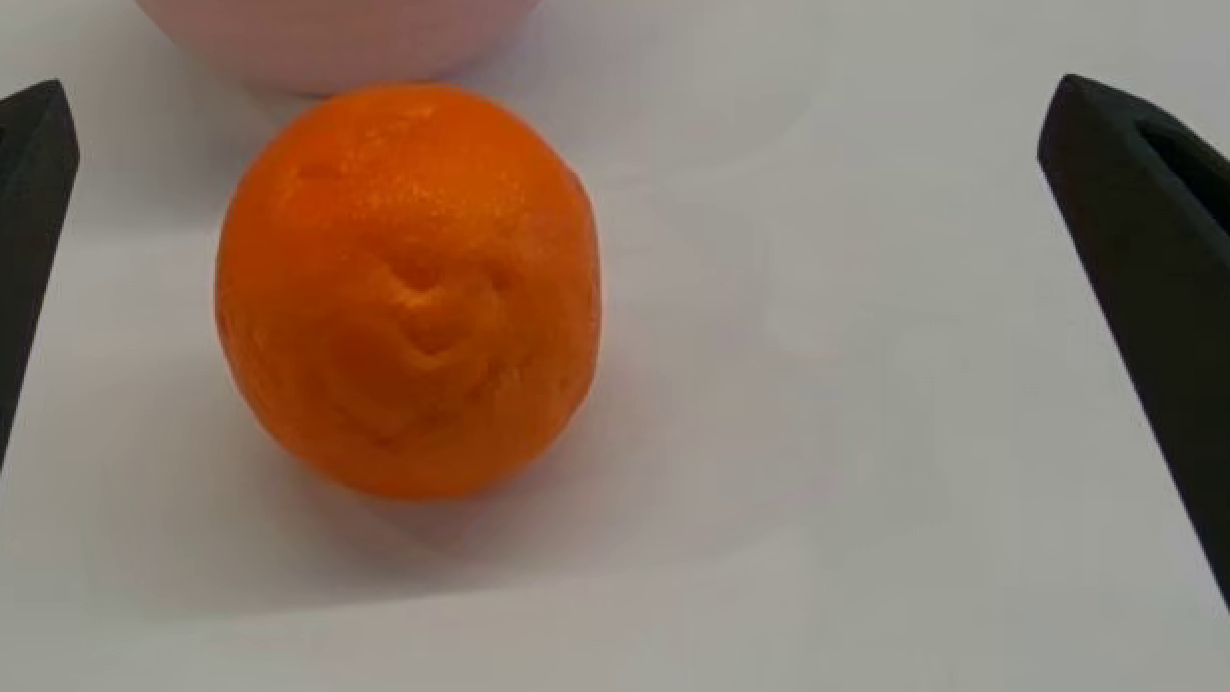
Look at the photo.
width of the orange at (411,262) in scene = 7cm.
